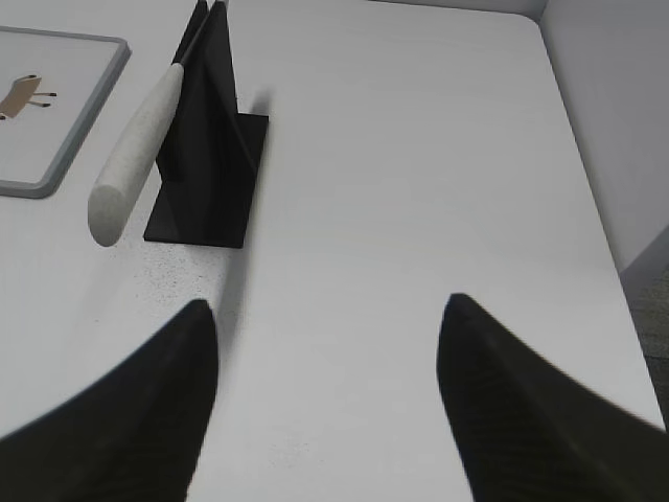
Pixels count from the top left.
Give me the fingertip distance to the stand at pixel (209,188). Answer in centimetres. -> 31.0
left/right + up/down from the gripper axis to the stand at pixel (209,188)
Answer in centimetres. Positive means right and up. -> [-9.2, -6.5]
